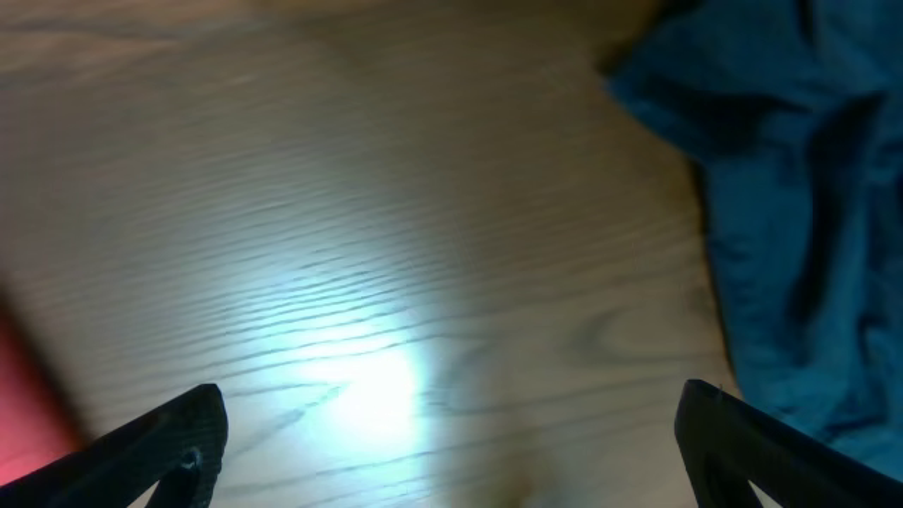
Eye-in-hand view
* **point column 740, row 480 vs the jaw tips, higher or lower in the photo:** lower
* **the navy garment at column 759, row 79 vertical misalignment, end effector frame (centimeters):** up by 6
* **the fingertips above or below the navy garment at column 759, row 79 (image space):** below
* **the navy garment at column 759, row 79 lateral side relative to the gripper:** right
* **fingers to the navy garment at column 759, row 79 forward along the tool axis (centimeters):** 18
